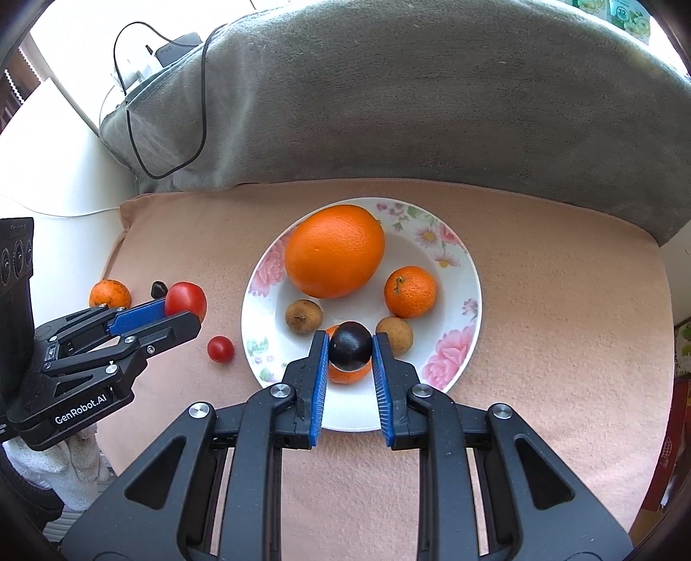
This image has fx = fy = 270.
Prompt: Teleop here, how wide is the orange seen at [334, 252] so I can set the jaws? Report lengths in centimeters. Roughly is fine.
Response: 7 centimeters.

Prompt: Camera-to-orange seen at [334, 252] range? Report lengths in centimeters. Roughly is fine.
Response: 17 centimeters.

